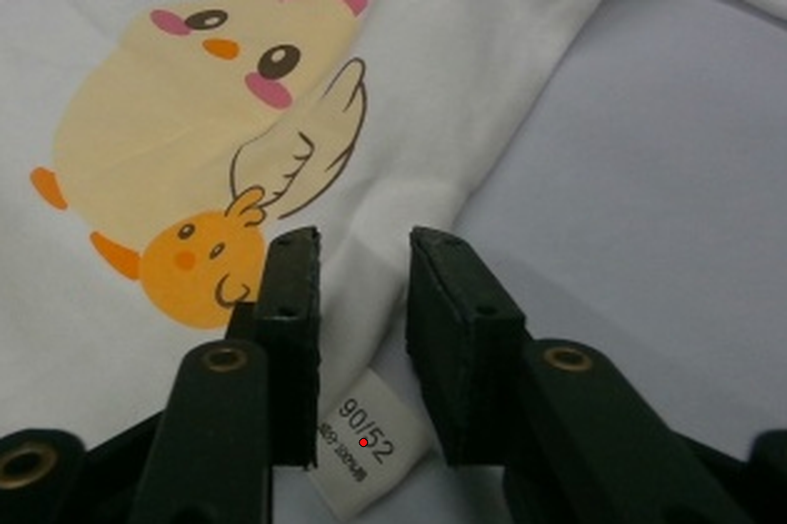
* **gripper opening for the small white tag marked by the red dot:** 2.1 centimeters
